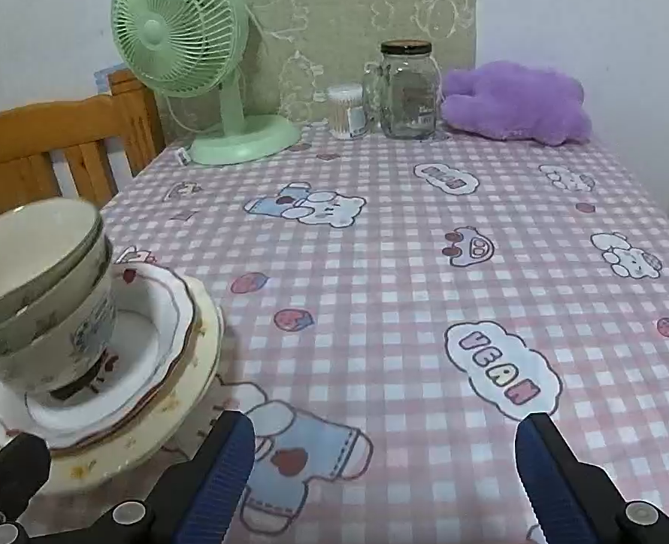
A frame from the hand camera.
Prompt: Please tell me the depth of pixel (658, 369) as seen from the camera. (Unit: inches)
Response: 10.5 in

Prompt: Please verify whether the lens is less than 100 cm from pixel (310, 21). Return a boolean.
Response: true

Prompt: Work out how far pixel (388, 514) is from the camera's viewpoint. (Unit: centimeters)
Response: 21.8 cm

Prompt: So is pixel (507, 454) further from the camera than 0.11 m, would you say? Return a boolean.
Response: true

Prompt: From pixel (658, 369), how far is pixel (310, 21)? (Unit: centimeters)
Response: 67.8 cm

